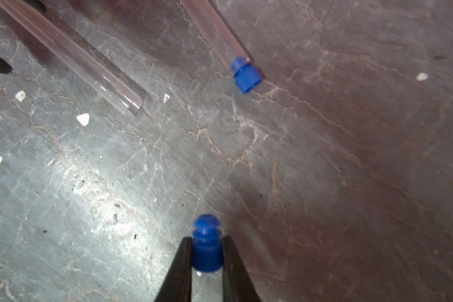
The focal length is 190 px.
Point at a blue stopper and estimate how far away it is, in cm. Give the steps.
Position in the image: (206, 235)
Edges: (192, 243), (221, 243)
Span in pixels = 221 - 192 = 29 px
Actual span ≈ 1.4 cm
Depth = focal length * actual span / span in pixels = 190 * 1.4 / 29 = 9.2 cm
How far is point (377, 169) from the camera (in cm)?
13.3
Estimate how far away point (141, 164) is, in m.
0.134
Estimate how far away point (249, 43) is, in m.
0.140
